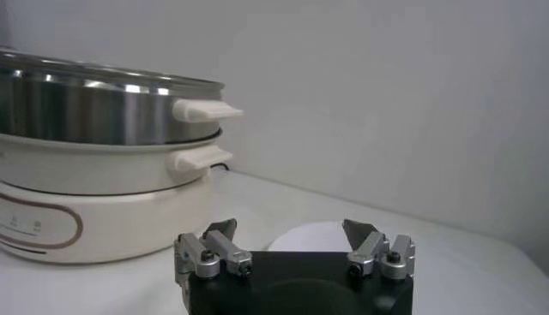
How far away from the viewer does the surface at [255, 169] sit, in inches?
I'd estimate 28 in.
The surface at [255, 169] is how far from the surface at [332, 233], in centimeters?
~32 cm
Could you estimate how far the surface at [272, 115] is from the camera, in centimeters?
Maybe 67 cm.
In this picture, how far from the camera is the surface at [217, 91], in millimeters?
I'd estimate 375 mm.
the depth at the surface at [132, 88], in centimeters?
Close to 28 cm.
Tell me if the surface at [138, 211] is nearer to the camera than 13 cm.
nope
